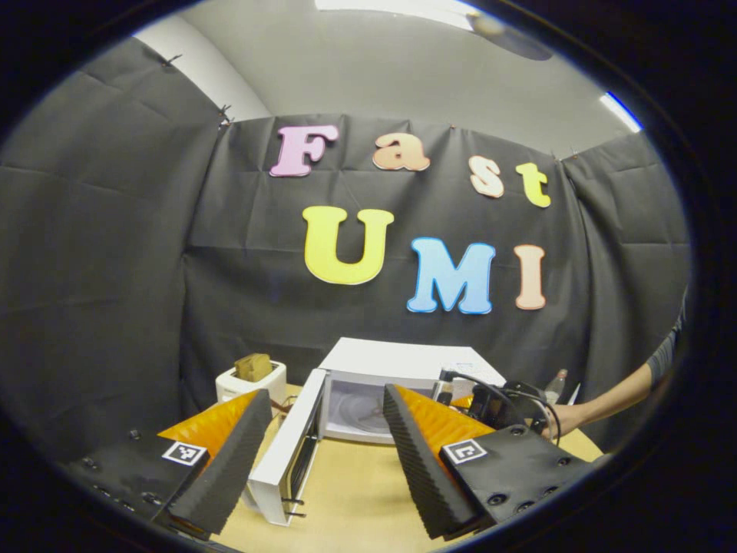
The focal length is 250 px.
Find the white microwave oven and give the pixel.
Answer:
(373, 384)

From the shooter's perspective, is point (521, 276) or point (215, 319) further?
point (521, 276)

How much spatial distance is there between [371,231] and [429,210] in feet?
0.899

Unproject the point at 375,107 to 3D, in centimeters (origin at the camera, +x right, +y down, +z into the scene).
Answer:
(17.8, -205.5, 205.1)

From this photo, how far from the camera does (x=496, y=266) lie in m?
0.967

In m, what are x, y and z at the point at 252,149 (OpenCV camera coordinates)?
(-0.526, -0.709, 0.942)

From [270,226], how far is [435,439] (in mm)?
976

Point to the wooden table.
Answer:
(358, 491)

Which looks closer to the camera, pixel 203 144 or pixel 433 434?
pixel 433 434

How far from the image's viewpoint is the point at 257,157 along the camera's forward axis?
93.9 cm

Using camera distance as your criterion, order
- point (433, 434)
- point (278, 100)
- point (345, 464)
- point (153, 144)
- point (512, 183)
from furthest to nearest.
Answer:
1. point (278, 100)
2. point (512, 183)
3. point (153, 144)
4. point (345, 464)
5. point (433, 434)

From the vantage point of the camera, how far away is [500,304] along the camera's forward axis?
3.125 feet

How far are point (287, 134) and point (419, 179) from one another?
68.8 centimetres

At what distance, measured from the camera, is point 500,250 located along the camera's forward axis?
0.973 m

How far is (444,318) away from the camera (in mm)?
944

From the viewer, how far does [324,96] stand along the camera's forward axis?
1.906m

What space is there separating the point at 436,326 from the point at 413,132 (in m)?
1.022

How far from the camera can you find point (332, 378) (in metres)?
0.484

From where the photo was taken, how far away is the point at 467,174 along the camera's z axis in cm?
99.0
